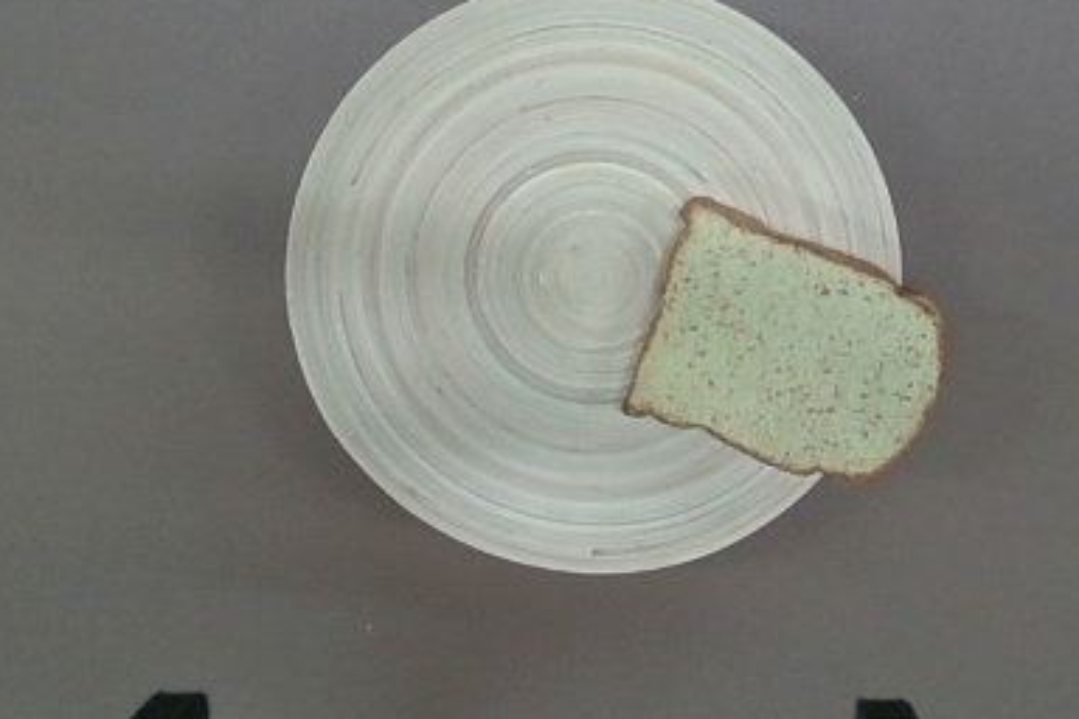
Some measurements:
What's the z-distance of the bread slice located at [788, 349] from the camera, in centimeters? 53.1
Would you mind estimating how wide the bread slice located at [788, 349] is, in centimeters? 13.8
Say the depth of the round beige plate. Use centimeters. 54.7
